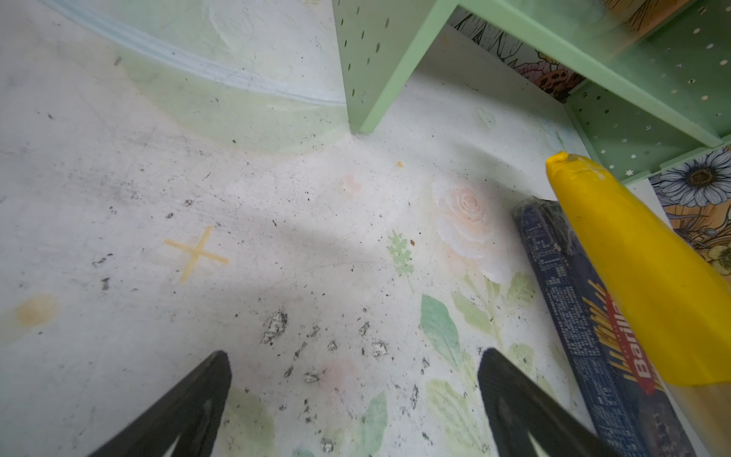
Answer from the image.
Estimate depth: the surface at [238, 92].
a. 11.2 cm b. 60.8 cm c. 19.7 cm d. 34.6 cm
c.
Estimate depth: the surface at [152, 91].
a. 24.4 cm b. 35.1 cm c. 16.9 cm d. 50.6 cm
c.
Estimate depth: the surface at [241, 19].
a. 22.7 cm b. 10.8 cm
a.
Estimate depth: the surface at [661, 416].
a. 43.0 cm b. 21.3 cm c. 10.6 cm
b.
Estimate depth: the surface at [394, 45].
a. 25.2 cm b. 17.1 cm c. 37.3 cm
b.
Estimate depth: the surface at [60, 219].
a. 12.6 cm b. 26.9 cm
a.
